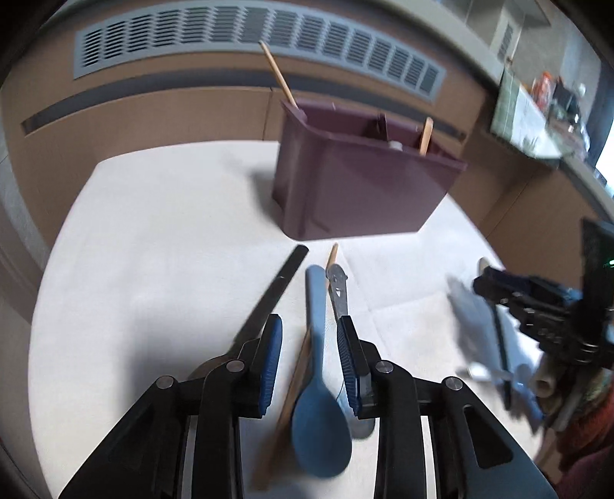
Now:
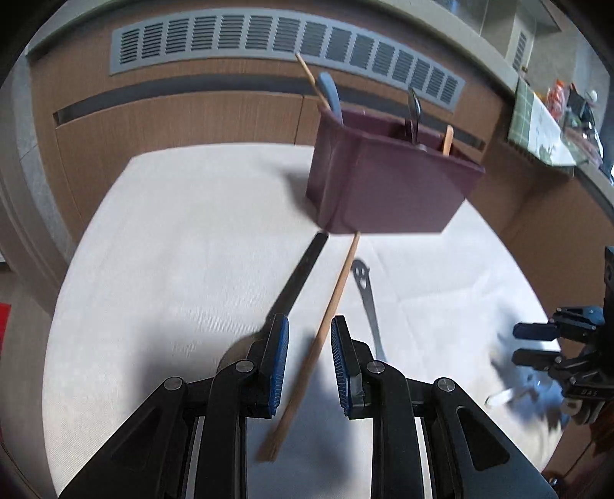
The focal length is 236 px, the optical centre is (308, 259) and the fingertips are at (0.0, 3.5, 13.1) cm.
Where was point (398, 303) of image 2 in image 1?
[369, 313]
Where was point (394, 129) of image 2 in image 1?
[365, 127]
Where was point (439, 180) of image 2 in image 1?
[416, 178]
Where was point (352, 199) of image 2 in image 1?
[318, 204]
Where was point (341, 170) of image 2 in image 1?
[305, 174]
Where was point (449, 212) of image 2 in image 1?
[426, 210]
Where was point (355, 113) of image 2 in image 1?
[324, 110]
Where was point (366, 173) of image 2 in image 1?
[333, 176]
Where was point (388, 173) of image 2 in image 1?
[357, 175]
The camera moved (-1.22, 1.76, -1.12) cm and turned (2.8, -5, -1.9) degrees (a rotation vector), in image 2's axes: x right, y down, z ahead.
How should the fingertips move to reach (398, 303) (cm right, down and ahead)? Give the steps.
Match in image 1: (369, 313)
Lens distortion: small
With the camera's turn undone = (369, 313) rotated by (-2.8, 5, 1.9) degrees = (390, 329)
Disparity in y = 329 - 303 = 26 px
Pixels from centre = 329 - 259 = 70 px
Depth = (focal length · move down - pixels from centre · move ahead) / disparity = (236 · 1.76 - 70 · (-1.12)) / 26 = (415.36 - (-78.4)) / 26 = 493.76 / 26 = 19.0 cm
Right of the camera ≈ 7.7 cm
Down from the camera ≈ 3.8 cm
From the fingertips = (right, down, depth) - fingertips = (7.7, 3.8, 19.0) - (0.0, 3.5, 13.1) = (7.7, 0.3, 5.9) cm
Would closing now pinch that exact spot? no
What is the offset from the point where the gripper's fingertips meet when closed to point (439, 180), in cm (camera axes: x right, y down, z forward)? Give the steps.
Match in image 1: (416, 178)
Lens distortion: too large to triangulate
Depth by eye ≈ 19.5 cm
Right of the camera ≈ 12.8 cm
Down from the camera ≈ -7.7 cm
From the fingertips = (right, down, depth) - fingertips = (12.8, -7.7, 19.5) - (0.0, 3.5, 13.1) = (12.8, -11.2, 6.4) cm
Would closing now pinch that exact spot? no
